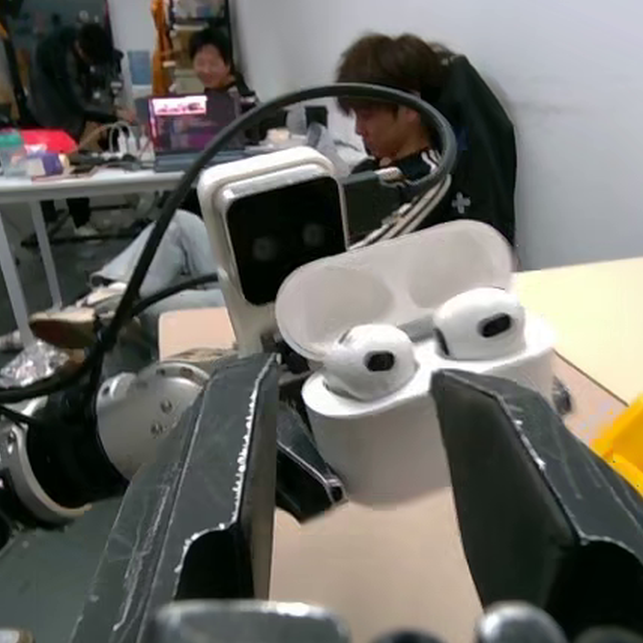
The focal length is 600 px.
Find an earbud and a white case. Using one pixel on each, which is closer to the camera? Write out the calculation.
Earbud: at (370, 364), depth ≈ 12.4 cm
White case: at (446, 263), depth ≈ 15.4 cm
Comparison: 12.4 < 15.4
Closer to the camera: earbud
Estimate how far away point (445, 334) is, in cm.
13.2
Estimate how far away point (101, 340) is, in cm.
24.8
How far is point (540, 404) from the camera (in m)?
0.08
